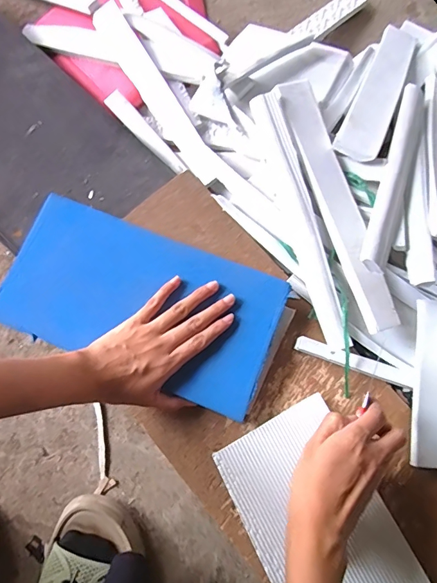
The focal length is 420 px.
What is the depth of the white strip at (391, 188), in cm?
46.0
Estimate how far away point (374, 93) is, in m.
0.51
